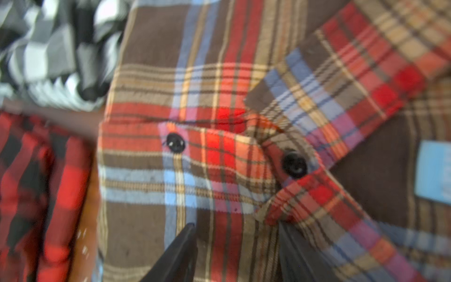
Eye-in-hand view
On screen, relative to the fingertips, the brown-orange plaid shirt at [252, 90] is higher.
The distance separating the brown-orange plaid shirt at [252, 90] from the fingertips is 8.1 cm.
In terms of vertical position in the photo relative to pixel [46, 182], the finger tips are further down.
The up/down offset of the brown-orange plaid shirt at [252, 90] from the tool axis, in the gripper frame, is 7.1 cm up.
